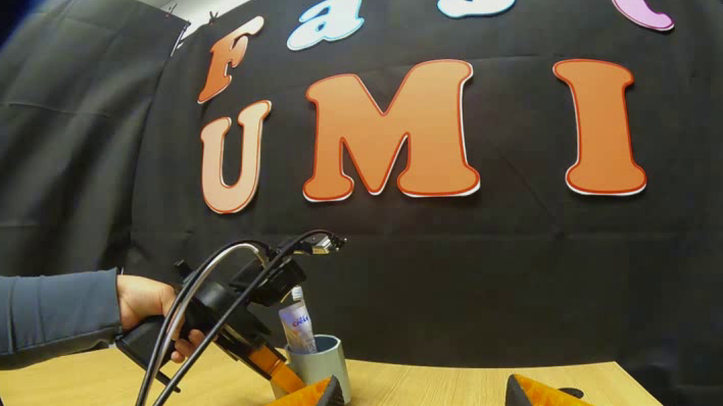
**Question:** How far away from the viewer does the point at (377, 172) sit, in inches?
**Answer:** It's 23.7 in away.

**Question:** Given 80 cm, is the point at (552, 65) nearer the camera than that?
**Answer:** Yes

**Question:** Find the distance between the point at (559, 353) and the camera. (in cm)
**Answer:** The point at (559, 353) sits about 44.5 cm away.

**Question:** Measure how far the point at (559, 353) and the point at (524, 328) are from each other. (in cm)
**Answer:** It's about 9.2 cm.

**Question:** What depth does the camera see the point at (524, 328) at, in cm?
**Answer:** I'd estimate 47.6 cm.

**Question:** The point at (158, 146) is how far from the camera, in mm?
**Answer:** The camera is 916 mm from the point at (158, 146).

